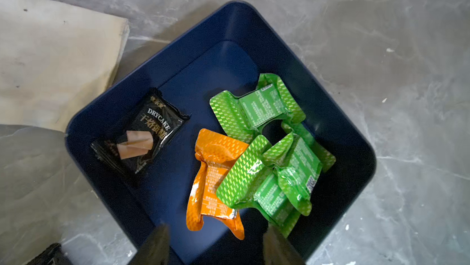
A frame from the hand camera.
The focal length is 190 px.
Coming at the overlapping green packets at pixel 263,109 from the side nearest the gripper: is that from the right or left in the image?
Left
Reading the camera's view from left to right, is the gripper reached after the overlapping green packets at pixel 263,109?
No
